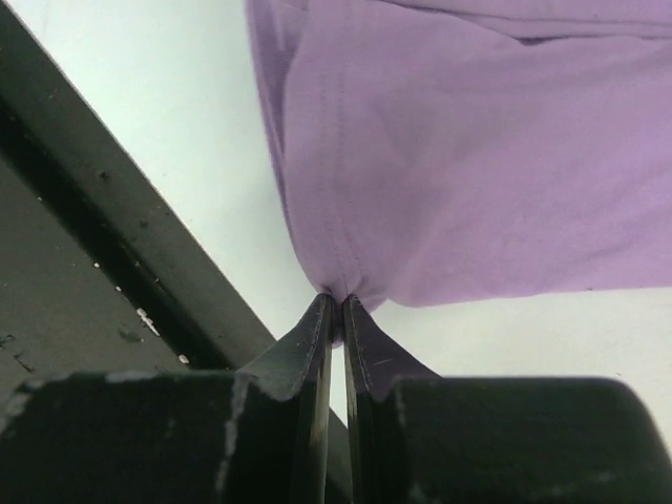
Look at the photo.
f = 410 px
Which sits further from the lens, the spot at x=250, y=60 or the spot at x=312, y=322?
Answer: The spot at x=250, y=60 is more distant.
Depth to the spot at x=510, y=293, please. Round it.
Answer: 0.20 m, roughly.
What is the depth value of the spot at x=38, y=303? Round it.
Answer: Approximately 0.19 m.
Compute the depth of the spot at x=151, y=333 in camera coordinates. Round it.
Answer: It's about 0.19 m away.
